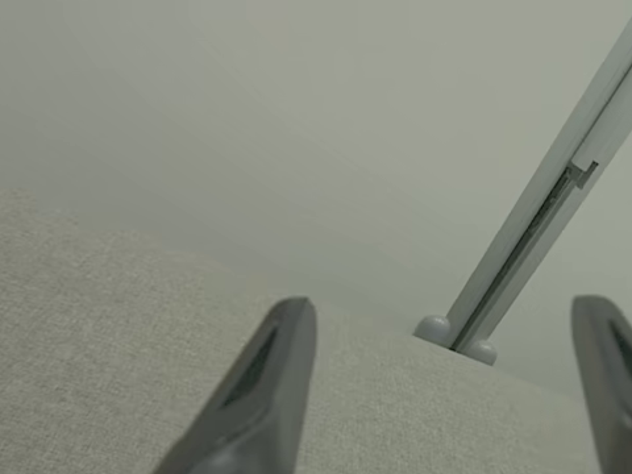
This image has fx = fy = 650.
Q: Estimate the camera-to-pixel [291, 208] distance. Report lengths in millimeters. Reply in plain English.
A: About 772 millimeters.
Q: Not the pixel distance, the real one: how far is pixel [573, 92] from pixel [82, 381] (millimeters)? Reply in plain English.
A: Roughly 576 millimeters.
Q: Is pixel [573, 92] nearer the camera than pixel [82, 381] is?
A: No
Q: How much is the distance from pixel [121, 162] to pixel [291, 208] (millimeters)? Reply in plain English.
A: Roughly 188 millimeters in a straight line.
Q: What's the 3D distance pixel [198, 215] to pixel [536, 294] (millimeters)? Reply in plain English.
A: It's about 413 millimeters.
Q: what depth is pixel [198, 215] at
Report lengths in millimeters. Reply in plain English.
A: Estimated at 787 millimeters.
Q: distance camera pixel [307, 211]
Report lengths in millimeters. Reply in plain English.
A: The camera is 771 millimeters from pixel [307, 211].
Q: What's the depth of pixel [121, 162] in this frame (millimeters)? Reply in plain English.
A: Roughly 771 millimeters.
